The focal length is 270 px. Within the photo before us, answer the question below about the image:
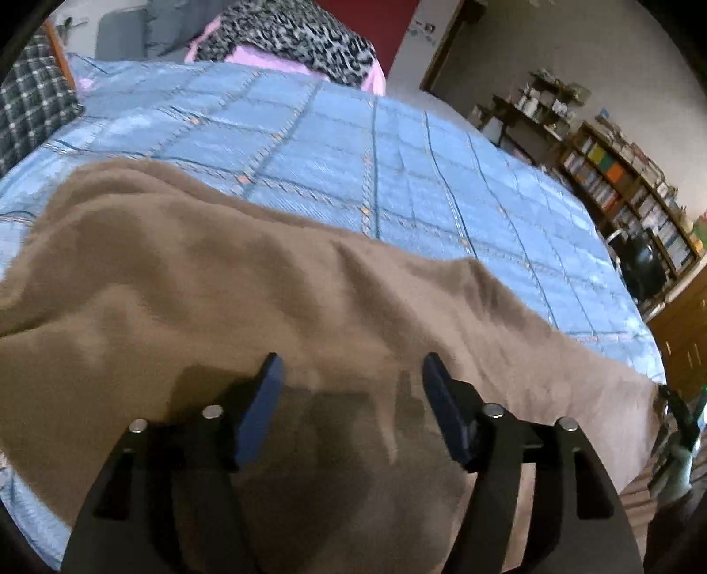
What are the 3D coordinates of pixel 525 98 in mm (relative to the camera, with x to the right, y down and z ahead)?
(1967, -2177, 2003)

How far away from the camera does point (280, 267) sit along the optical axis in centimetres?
14.3

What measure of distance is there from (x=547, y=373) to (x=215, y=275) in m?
0.24

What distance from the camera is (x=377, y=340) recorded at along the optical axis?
152 millimetres

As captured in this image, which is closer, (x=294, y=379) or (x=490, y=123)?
(x=294, y=379)

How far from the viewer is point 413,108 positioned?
0.53 m

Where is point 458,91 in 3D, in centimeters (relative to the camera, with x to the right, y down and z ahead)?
(176.2, -327.3, 330.6)

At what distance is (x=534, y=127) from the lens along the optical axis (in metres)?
2.08

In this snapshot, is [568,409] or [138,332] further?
[568,409]

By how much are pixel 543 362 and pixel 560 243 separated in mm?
432

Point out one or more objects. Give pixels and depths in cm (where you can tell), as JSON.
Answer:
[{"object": "checked pillow", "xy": [26, 105]}, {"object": "bed", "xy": [397, 168], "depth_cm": 36.7}, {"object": "leopard-print cloth", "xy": [287, 31]}, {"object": "brown pants", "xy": [230, 309], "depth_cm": 12.1}, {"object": "pink cloth", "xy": [256, 58]}]

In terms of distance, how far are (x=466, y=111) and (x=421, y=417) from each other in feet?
14.49

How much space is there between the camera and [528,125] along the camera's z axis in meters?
2.23

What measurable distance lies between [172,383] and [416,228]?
265 mm

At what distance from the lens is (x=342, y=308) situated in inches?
6.07

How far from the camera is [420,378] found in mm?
146

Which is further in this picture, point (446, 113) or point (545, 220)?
point (446, 113)

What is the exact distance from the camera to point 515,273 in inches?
12.23
